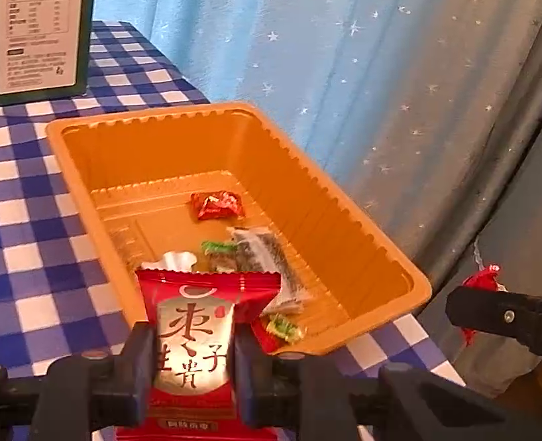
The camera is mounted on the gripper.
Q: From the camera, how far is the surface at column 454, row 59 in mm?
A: 1078 millimetres.
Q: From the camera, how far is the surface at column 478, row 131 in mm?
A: 1125 millimetres.
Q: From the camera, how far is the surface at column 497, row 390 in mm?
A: 1304 millimetres.
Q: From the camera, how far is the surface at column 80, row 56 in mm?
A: 504 millimetres.
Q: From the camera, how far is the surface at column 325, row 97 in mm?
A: 1023 millimetres.
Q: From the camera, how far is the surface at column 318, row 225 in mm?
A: 426 millimetres.
